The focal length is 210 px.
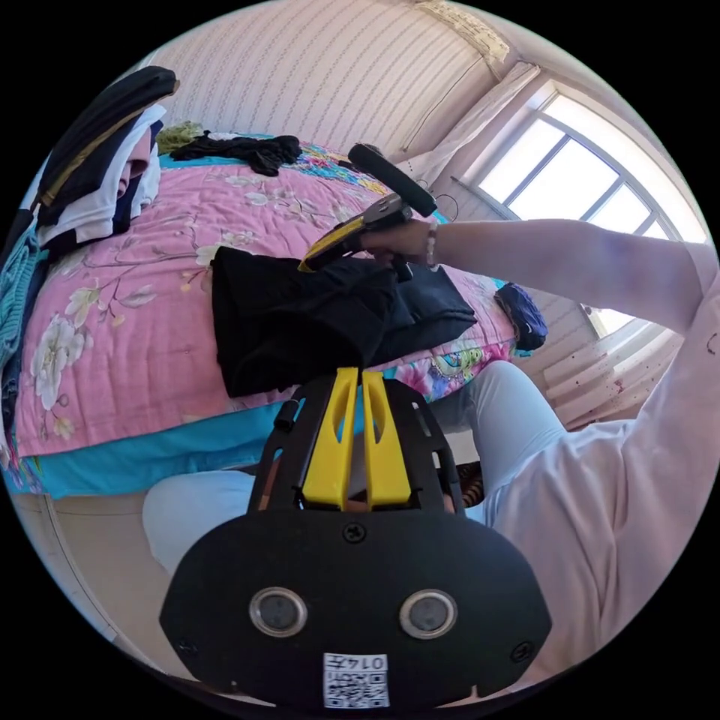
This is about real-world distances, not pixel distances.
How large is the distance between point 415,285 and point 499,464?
0.367 meters

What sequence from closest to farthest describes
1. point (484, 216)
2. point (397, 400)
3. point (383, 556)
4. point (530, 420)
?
point (383, 556) → point (397, 400) → point (530, 420) → point (484, 216)

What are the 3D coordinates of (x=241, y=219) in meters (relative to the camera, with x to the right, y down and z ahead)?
(-0.216, -0.266, 0.287)

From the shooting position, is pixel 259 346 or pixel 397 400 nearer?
pixel 397 400

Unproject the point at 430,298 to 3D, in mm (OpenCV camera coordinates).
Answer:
(132, -132, 385)

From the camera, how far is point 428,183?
142.9cm

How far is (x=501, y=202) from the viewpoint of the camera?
3.982ft

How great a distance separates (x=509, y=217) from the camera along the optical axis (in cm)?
116.4

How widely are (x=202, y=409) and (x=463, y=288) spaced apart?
0.647m

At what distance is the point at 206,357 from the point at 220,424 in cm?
6.8

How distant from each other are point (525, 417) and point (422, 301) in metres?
0.299

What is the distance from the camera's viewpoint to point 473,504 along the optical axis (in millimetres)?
285

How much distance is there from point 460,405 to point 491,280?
65.4 centimetres

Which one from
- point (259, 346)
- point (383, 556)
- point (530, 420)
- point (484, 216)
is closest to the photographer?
point (383, 556)

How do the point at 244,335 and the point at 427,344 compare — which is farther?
the point at 427,344

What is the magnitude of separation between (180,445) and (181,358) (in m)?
0.085

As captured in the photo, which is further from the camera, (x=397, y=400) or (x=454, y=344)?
(x=454, y=344)

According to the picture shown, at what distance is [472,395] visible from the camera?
18.87 inches

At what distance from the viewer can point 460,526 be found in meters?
0.046

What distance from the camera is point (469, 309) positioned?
17.82 inches

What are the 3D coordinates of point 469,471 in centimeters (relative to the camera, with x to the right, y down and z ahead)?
(22.6, 21.9, 38.0)

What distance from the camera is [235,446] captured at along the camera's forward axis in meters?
0.197

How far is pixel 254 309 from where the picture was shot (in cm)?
20.7
